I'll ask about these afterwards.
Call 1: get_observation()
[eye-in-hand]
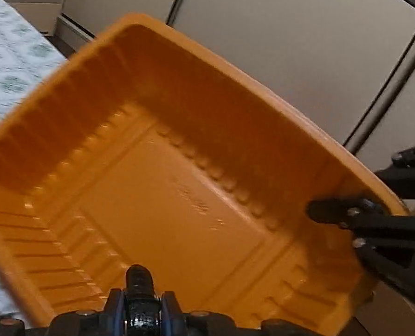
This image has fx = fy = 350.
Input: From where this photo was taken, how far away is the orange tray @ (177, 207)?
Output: 10.5 inches.
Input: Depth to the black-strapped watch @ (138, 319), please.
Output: 4.5 inches.
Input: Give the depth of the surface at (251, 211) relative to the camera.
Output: 10.4 inches.
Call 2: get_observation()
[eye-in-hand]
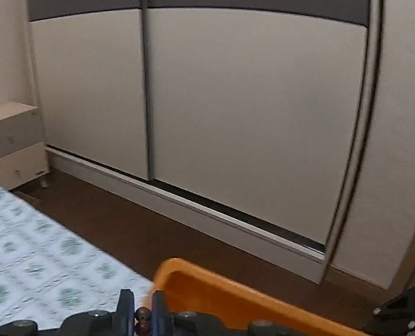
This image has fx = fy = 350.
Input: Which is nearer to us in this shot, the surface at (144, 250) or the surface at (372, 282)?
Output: The surface at (372, 282).
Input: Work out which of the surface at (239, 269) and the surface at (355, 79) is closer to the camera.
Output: The surface at (355, 79).
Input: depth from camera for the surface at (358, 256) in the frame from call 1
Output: 6.9 inches.
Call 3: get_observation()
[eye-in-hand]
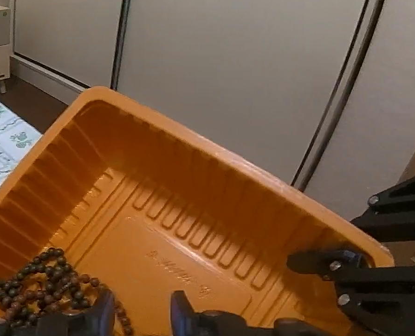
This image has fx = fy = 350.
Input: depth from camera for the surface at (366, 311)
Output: 6.4 inches.
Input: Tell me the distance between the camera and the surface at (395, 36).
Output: 32.2 inches.
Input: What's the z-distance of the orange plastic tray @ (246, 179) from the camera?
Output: 9.1 inches.
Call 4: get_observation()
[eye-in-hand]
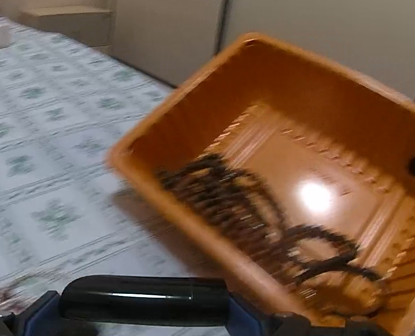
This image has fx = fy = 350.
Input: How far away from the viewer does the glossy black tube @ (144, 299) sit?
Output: 5.1 inches.
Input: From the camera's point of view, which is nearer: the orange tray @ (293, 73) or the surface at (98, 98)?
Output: The orange tray @ (293, 73).
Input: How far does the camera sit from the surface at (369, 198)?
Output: 11.4 inches.
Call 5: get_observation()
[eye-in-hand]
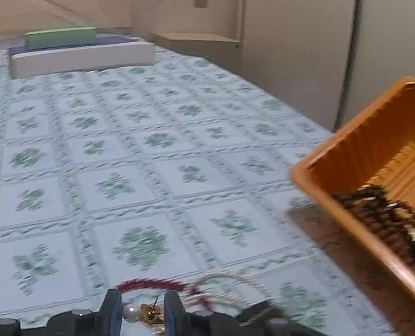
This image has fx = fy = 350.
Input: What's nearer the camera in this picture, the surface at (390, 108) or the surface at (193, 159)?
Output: The surface at (390, 108).
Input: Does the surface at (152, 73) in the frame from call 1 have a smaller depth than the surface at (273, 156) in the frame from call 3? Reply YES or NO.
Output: YES.
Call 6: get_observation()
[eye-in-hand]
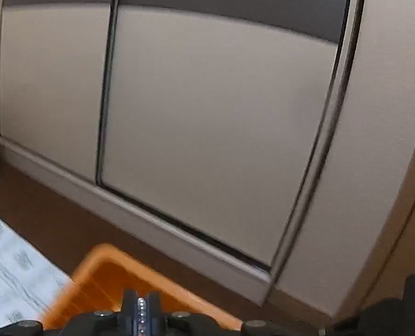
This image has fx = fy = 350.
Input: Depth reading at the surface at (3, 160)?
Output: 70.3 inches.
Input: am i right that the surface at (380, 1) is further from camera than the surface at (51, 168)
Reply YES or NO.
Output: NO.
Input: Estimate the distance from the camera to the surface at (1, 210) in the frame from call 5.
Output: 11.2 inches.
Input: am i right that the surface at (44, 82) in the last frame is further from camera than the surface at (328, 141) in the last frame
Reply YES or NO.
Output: YES.
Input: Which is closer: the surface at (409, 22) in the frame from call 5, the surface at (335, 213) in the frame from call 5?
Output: The surface at (335, 213) in the frame from call 5.
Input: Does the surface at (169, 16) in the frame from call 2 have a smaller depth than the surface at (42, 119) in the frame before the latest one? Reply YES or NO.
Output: NO.
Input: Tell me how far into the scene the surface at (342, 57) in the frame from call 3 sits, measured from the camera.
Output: 36.7 inches.
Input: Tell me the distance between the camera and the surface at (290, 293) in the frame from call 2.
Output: 48.1 inches.
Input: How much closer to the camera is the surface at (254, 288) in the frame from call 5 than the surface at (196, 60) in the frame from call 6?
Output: 36.1 inches.
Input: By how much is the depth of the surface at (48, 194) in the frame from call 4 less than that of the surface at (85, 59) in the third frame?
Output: 46.1 inches.
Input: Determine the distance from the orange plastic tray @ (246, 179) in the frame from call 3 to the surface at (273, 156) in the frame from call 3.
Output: 38.3 inches.
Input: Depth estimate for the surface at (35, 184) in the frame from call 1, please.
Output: 10.6 inches.
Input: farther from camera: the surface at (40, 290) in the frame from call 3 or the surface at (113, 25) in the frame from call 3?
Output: The surface at (113, 25) in the frame from call 3.
